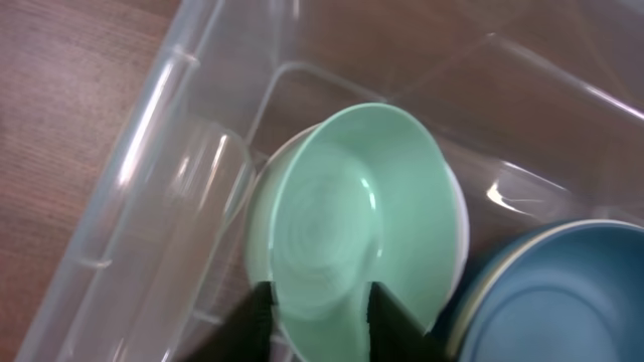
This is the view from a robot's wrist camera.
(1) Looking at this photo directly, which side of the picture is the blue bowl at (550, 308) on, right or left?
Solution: Right.
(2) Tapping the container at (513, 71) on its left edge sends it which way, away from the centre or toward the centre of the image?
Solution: Away from the centre.
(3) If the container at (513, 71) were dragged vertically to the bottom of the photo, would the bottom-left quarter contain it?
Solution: No.
